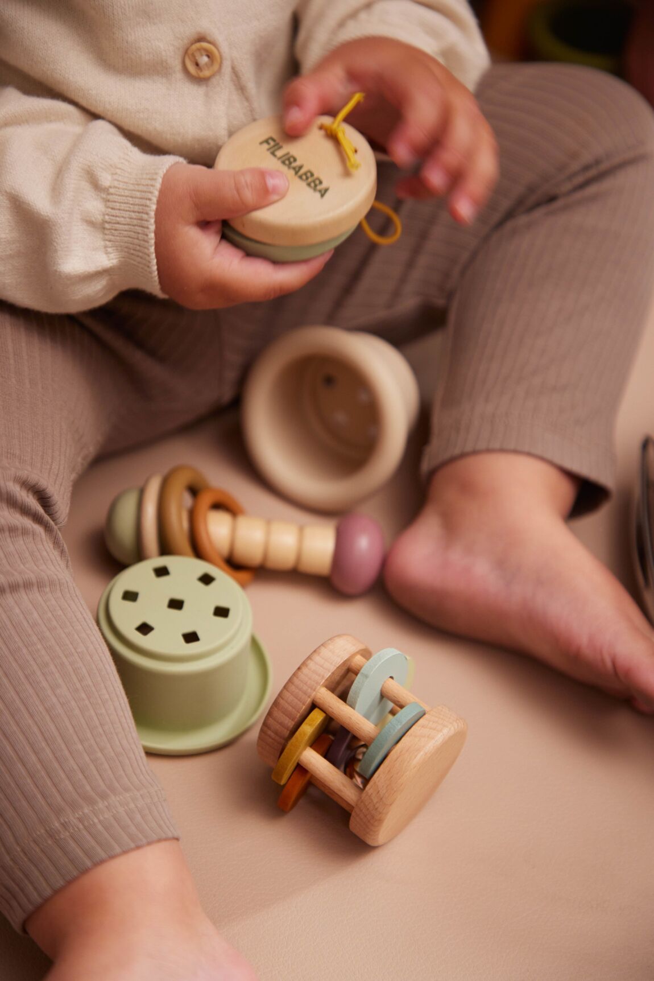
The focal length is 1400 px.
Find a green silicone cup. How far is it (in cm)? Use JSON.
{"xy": [184, 654], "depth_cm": 53.9}
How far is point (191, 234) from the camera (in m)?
0.546
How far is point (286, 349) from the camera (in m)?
0.660
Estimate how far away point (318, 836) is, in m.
0.537
